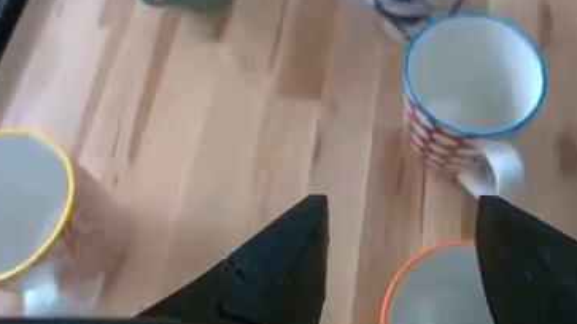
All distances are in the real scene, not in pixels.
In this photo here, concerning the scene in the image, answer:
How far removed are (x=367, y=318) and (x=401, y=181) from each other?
101mm

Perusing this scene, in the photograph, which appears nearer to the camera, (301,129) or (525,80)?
(525,80)

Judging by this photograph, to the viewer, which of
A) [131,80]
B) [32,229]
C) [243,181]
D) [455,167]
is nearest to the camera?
[32,229]

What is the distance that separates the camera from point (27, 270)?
28.4 cm

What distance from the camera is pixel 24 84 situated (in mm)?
452

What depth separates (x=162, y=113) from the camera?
427 millimetres

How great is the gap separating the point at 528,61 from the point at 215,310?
28.8 cm

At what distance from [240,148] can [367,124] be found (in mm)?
100

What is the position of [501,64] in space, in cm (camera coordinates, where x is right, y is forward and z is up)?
(13.7, 31.3, 6.3)

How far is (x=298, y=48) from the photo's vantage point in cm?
43.4

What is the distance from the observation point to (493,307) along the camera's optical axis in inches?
3.65

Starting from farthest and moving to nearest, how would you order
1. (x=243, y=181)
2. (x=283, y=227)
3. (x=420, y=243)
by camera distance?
(x=243, y=181) → (x=420, y=243) → (x=283, y=227)

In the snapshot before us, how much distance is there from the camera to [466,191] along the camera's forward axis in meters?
0.371

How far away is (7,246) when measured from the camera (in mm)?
294

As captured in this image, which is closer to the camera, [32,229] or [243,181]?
[32,229]

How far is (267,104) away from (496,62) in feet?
0.601

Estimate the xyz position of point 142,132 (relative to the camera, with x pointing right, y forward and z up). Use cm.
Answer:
(-11.2, 42.3, 2.4)

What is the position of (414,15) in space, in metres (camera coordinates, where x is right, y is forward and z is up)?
(0.093, 0.369, 0.109)

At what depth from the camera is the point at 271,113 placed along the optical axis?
0.415 m

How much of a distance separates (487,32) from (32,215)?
0.282 metres

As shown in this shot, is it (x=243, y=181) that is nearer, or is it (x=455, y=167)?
(x=455, y=167)

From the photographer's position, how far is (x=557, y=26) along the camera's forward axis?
41.1 centimetres

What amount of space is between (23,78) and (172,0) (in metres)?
0.142
